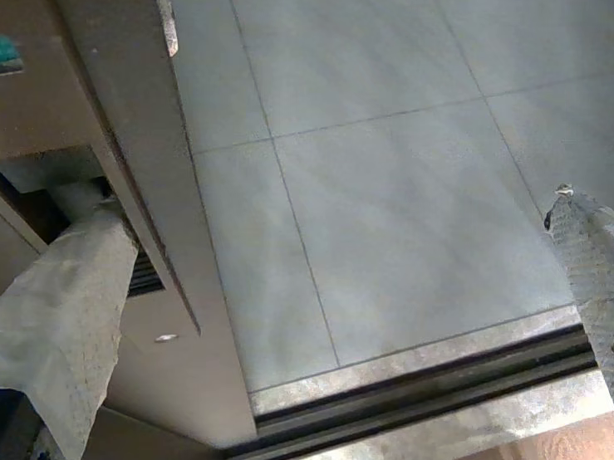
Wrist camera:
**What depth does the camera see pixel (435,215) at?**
Roughly 131.2 centimeters

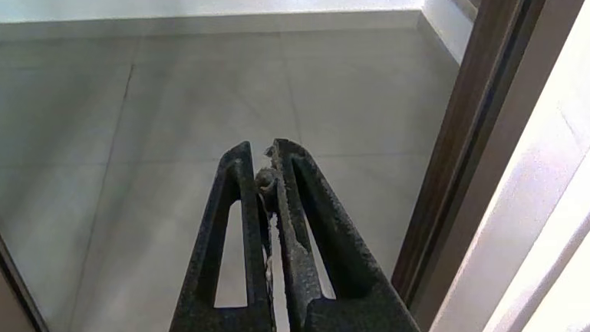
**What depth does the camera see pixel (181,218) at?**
Roughly 119.6 centimeters

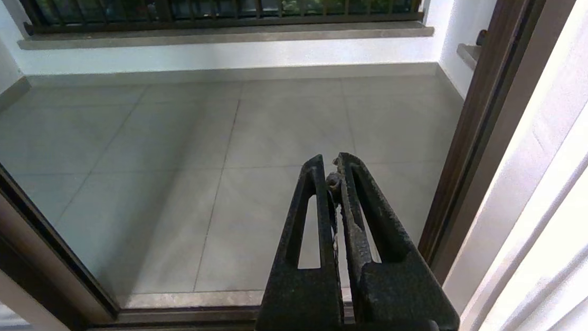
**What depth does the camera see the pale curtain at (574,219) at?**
Roughly 41.3 centimeters

